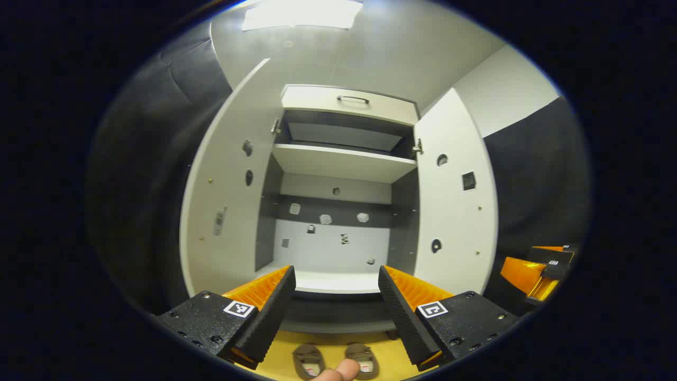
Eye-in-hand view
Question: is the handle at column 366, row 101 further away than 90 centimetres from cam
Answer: no

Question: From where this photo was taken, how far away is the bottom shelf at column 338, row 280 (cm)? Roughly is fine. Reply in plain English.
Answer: Estimated at 47 centimetres.

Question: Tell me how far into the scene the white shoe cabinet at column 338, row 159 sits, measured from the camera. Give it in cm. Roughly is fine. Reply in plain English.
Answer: Depth: 53 centimetres.

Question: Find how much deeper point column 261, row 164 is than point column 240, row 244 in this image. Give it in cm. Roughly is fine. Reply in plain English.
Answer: Roughly 9 centimetres farther from the camera.

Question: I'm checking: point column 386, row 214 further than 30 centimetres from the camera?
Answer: yes

